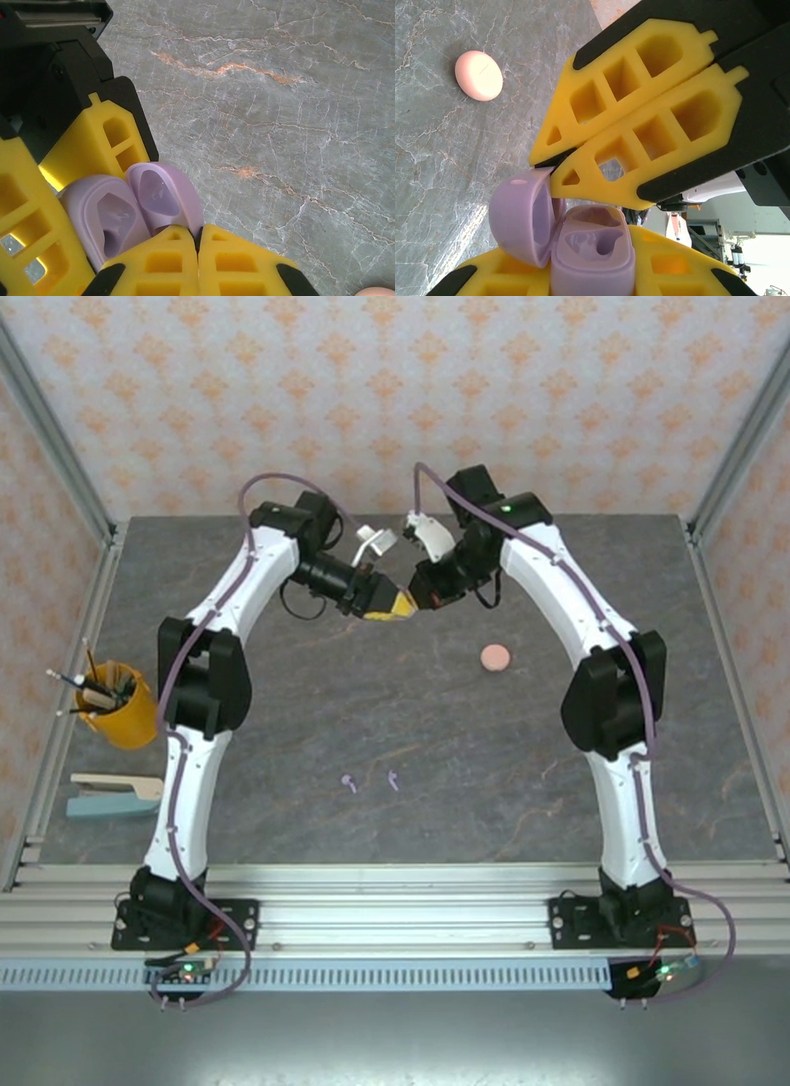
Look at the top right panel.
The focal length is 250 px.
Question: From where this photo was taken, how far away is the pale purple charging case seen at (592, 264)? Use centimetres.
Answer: Approx. 5.3 centimetres.

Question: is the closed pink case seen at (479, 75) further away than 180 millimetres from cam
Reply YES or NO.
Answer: YES.

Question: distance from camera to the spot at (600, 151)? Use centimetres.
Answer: Approx. 7.2 centimetres.

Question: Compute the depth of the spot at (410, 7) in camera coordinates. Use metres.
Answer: Approx. 0.209 metres.

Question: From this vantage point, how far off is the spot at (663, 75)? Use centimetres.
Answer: Approx. 6.5 centimetres.

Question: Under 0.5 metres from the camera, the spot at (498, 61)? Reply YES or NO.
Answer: YES.

